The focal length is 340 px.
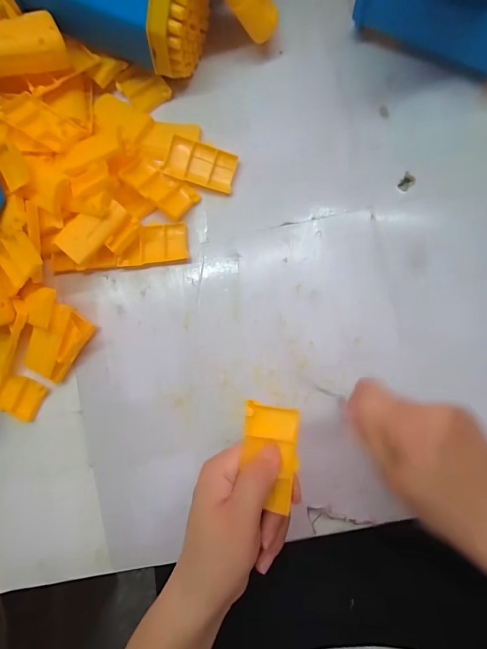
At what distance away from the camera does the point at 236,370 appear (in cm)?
31.0

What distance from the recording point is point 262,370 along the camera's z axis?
1.005ft

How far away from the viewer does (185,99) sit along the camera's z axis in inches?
12.80

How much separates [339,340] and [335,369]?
0.026 meters

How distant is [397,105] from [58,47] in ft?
0.945

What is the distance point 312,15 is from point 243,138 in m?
0.126

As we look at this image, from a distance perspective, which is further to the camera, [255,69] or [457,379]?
[255,69]

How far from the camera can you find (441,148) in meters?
0.296

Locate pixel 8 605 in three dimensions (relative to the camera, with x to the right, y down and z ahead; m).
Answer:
(-0.429, 0.513, 0.626)

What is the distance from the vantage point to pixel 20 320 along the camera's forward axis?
30.0 cm

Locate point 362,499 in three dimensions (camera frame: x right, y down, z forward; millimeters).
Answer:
(102, 149, 293)

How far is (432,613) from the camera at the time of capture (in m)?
0.385

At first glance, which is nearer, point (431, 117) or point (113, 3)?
point (113, 3)

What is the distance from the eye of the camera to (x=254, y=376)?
30.7cm

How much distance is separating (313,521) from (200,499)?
5.34 inches

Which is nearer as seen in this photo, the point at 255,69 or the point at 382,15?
the point at 382,15

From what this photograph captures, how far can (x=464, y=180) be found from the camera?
29.1 cm

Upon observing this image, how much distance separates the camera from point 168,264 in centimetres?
31.6

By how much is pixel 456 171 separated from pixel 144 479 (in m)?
0.384

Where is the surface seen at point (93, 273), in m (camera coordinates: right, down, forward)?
(-0.142, -0.048, 0.324)

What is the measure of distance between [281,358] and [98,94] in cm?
30.6
